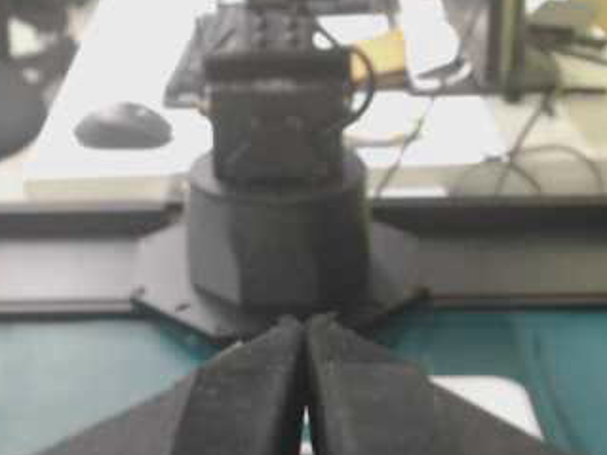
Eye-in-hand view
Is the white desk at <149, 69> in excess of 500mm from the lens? Yes.
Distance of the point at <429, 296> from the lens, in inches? 30.0
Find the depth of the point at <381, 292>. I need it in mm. 747
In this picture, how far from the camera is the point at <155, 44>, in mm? 1397
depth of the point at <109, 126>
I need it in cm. 114.0
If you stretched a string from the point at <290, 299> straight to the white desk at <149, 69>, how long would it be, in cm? 65.6
